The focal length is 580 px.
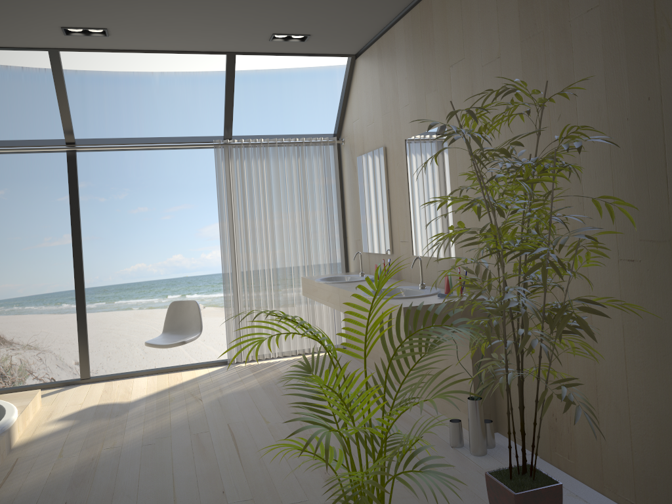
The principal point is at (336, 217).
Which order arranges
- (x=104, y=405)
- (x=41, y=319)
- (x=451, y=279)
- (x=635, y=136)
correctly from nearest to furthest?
(x=635, y=136)
(x=451, y=279)
(x=104, y=405)
(x=41, y=319)

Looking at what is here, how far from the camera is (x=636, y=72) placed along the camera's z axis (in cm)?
222

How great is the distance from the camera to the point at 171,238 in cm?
1523

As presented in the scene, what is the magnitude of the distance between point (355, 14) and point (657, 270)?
2.82 meters

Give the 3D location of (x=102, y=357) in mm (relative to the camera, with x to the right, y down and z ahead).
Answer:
(-5878, 3522, 14596)

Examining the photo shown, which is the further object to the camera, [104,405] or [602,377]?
[104,405]

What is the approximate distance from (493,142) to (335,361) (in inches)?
112

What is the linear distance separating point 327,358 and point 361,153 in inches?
76.2

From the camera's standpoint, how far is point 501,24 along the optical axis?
3049 millimetres

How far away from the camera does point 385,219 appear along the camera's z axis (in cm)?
472

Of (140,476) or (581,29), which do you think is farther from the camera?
(140,476)

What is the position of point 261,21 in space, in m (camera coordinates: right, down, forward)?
(-0.54, -1.42, 4.22)

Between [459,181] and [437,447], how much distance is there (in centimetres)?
155

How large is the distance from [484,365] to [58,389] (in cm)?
408

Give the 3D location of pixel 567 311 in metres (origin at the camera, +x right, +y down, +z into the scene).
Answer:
(0.82, 0.33, 2.05)

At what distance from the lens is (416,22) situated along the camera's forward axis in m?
4.01

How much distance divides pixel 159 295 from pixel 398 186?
39.3ft

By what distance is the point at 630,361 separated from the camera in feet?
7.68

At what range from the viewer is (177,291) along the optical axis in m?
15.2

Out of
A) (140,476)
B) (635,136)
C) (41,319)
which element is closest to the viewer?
(635,136)

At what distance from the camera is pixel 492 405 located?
131 inches

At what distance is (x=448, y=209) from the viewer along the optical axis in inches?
147

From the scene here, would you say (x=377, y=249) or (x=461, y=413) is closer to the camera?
(x=461, y=413)
